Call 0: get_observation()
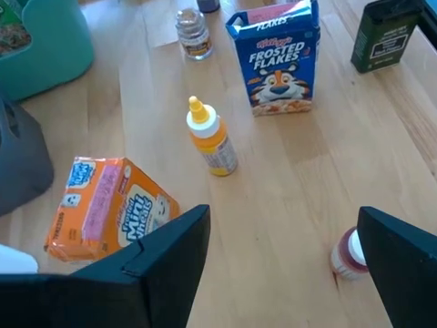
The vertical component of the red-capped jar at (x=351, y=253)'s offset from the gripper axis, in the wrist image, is 74 mm down.
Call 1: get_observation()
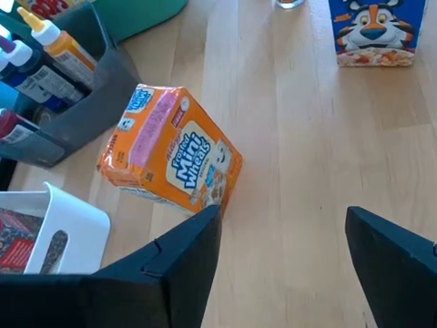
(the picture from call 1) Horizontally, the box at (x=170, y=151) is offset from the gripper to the left.
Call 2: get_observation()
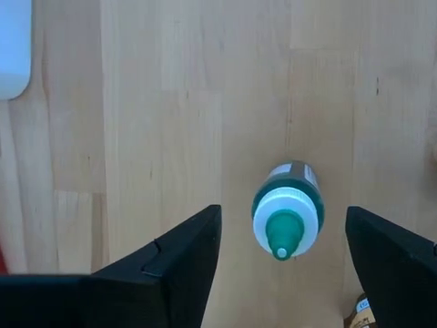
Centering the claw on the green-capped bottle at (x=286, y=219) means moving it 2 mm to the right and 3 mm down.
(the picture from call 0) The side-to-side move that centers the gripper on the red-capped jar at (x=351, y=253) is 58 mm to the right.
